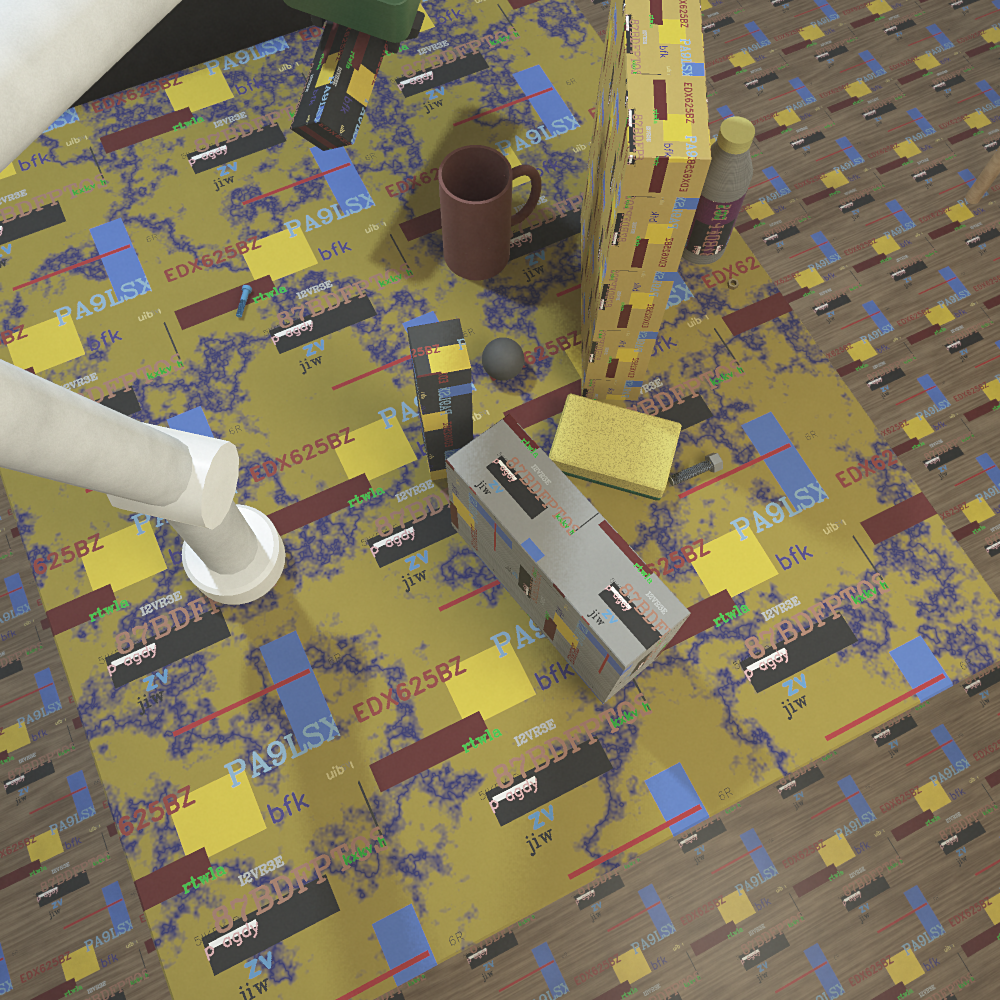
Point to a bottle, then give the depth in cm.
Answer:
[721, 192], 86.5 cm

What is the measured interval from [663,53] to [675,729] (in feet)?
1.679

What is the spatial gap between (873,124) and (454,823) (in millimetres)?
1746

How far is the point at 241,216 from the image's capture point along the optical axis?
98.0 cm

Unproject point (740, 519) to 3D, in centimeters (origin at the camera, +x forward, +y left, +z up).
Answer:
(86.2, -21.6, -1.8)

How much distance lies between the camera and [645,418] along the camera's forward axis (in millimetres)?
868

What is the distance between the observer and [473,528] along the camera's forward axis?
0.791 meters

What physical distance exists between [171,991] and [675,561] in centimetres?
52.4

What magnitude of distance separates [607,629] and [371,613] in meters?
0.239

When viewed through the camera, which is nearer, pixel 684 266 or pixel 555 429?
pixel 555 429

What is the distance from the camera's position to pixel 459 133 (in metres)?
1.024

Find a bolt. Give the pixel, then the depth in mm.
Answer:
[697, 469], 866 mm

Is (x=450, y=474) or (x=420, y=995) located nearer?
(x=450, y=474)

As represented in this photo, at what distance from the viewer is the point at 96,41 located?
1.317ft

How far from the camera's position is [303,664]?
808 millimetres

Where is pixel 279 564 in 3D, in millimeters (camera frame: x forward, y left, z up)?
(820, 189, -55)

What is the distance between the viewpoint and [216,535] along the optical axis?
0.723 metres

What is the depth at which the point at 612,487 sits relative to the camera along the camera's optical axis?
2.852 feet

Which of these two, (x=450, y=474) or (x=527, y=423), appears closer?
(x=450, y=474)
